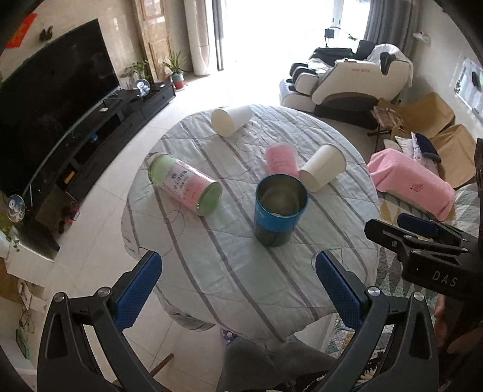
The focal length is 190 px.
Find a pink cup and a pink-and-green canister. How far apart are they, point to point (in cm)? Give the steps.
Pink cup: pixel (281, 157), depth ≈ 32.4 cm
Pink-and-green canister: pixel (186, 184), depth ≈ 28.4 cm
Gap in the image plane ≈ 16.8 cm
Depth gap = 32.4 − 28.4 = 4.0 cm
Total distance = √(gap in the image plane² + depth gap²) = √(16.8² + 4.0²) = 17.3 cm
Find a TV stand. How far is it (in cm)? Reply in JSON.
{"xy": [100, 121], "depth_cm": 111.4}
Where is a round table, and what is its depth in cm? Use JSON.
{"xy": [229, 271], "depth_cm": 27.1}
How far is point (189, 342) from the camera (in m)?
0.723
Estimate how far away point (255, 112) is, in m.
0.484
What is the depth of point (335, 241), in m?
0.288
